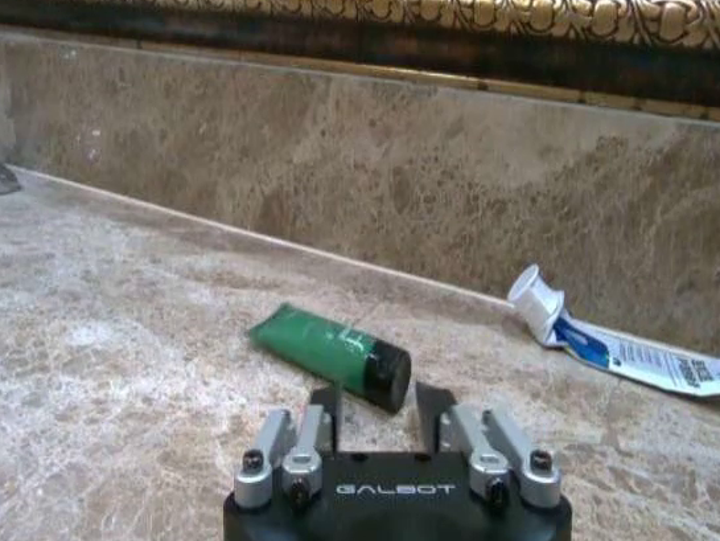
I want to know how far the white-and-blue tube near [633, 349] is from the camera. Report lengths in cm. A rough figure will do.
30 centimeters

Give an estimate of the overall length of the small green tube near [323, 347]. Report lengths in cm. A rough figure will do.
9 centimeters

Determine the distance from the small green tube near [323, 347] to the white-and-blue tube near [633, 349]. Report lengths in cm. A rough figure will do.
22 centimeters

How far back from the lens is the small green tube near [323, 347]? Report lengths in cm. A rough figure will do.
24 centimeters

